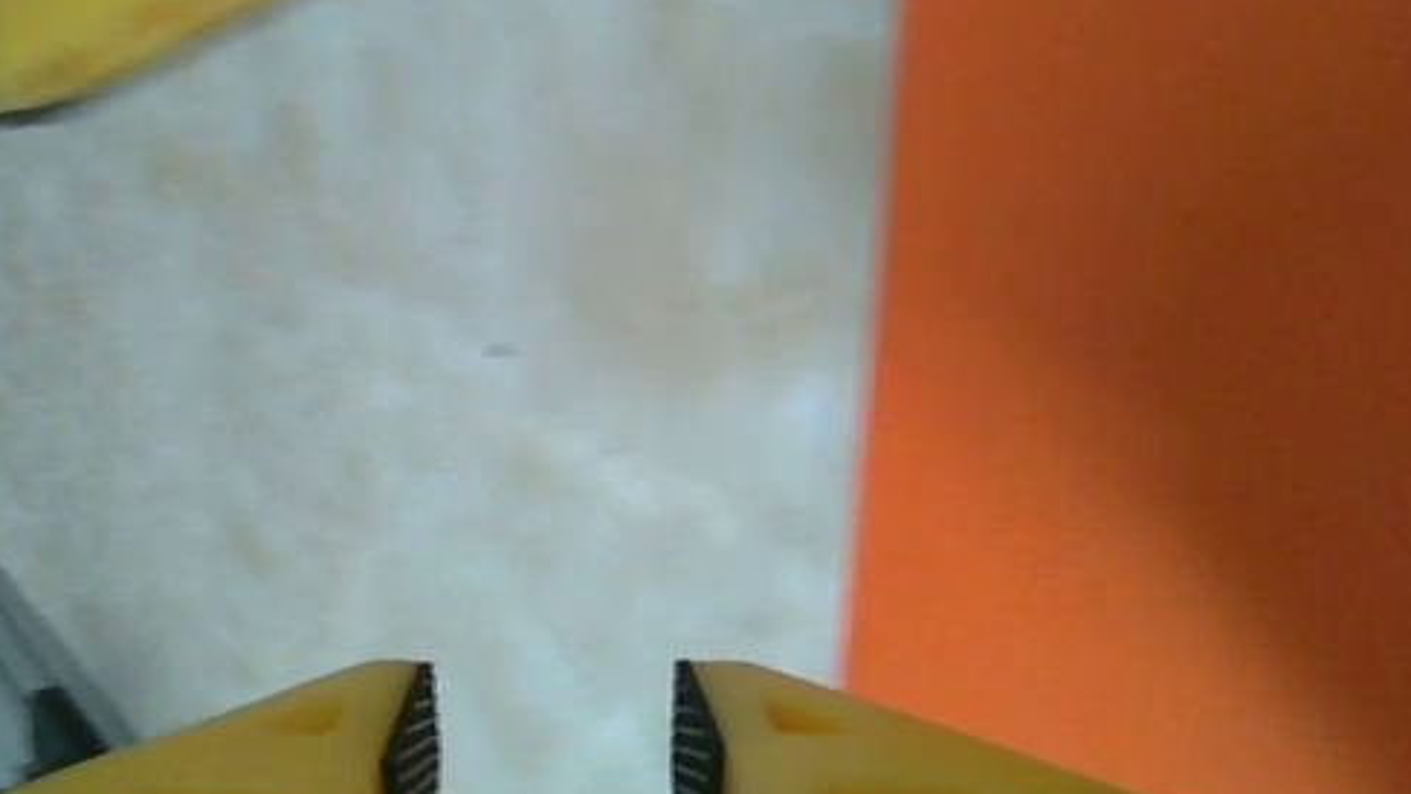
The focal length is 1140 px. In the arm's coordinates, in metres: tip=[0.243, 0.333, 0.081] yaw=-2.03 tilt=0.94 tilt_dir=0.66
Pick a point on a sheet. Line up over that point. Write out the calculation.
Sheet: at (1189, 302)
Going straight down, the gripper lands at: (1020, 536)
Gap right in the image: about 0.018 m
Gap up in the image: about 0.030 m
Image right, in the arm's axes = (cos(yaw), sin(yaw)) = (cos(-2.03), sin(-2.03)) = (-0.443, -0.896)
Image up, in the arm's axes = (-sin(yaw), cos(yaw)) = (0.896, -0.443)
Move = gap right * image right + gap up * image up = 0.018 * (-0.443, -0.896) + 0.030 * (0.896, -0.443) = (0.019, -0.029) m
Goal = tip + move = (0.243, 0.333) + (0.019, -0.029) = (0.262, 0.304) m
Distance to move = sqrt(0.019^2 + (-0.029)^2) = 0.035 m
Lined up already (within 0.02 m)? 0.035 >= 0.02, so no
